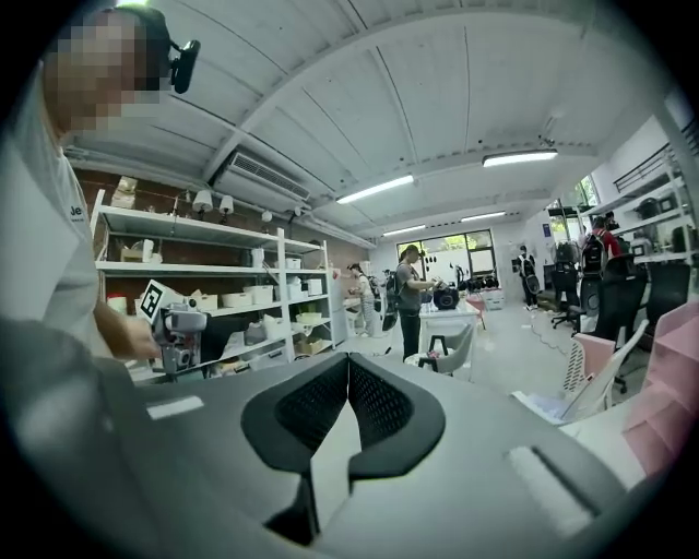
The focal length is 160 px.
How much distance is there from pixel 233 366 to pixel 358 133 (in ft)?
9.513

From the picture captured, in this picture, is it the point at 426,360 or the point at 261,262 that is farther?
the point at 261,262

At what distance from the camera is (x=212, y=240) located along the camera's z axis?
67.02 inches

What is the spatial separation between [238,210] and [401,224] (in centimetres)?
404.1

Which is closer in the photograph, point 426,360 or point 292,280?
point 426,360

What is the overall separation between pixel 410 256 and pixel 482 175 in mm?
2369

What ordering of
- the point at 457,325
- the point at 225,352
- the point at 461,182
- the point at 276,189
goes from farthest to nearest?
1. the point at 461,182
2. the point at 276,189
3. the point at 457,325
4. the point at 225,352

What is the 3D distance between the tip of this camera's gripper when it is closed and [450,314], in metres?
1.729

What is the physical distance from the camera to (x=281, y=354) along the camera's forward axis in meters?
1.850

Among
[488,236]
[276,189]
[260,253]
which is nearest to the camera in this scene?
[260,253]

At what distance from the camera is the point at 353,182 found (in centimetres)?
266.5

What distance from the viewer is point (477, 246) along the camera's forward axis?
4.190 metres

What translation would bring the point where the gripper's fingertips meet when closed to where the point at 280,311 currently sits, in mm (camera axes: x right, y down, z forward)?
(-1108, 574, 2359)

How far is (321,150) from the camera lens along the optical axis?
1.836 m

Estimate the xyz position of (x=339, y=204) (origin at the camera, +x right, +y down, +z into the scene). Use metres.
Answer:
(-0.245, -1.471, 3.430)

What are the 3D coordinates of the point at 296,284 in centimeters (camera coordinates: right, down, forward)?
(-78.7, 17.7, 233.9)

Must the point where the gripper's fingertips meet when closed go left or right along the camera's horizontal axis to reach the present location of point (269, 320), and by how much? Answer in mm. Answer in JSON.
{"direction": "left", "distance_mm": 958}

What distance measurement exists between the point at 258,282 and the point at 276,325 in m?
0.887

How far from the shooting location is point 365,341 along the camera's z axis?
3.132m

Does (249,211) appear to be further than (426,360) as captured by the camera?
Yes

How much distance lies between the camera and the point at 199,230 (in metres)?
1.324

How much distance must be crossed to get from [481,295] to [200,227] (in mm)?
5871

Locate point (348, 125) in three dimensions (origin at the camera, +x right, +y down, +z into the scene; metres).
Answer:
(-0.016, -1.645, 1.478)

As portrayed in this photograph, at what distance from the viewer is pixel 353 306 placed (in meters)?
3.970

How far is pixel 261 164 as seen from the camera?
1632 mm

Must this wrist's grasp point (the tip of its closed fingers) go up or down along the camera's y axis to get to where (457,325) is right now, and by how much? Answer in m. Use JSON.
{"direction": "down", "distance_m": 0.527}

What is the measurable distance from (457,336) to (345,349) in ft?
6.685
